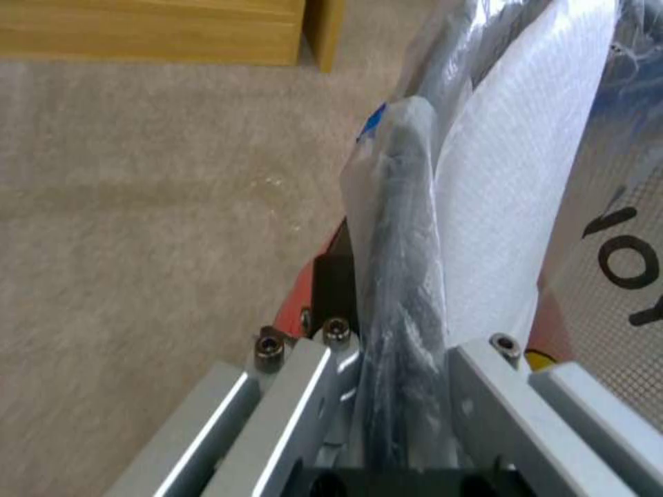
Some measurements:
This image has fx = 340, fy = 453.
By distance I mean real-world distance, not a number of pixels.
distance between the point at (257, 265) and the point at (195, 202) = 12.9 centimetres
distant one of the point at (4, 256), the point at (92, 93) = The point at (92, 93)
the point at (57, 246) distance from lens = 44.1 centimetres
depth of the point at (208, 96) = 64.8 centimetres
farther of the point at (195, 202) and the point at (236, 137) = The point at (236, 137)
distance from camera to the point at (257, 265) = 50.8 centimetres
